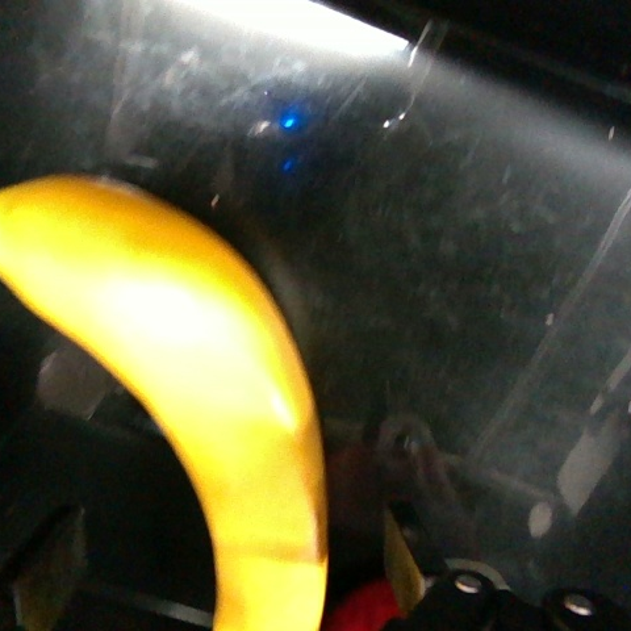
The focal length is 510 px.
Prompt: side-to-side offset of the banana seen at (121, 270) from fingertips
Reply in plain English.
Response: The lateral offset of the banana seen at (121, 270) from the gripper fingertips is 0.8 inches left.

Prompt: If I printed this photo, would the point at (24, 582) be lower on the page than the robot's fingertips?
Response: Yes.

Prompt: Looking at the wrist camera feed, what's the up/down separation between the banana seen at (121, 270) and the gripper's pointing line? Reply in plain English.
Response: Aligning the fingers with the banana seen at (121, 270), as seen in the wrist camera, takes a vertical move of 3.1 inches up.

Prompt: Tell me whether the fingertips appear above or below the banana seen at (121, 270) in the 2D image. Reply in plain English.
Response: In the 2D image, the fingertips are below the banana seen at (121, 270).

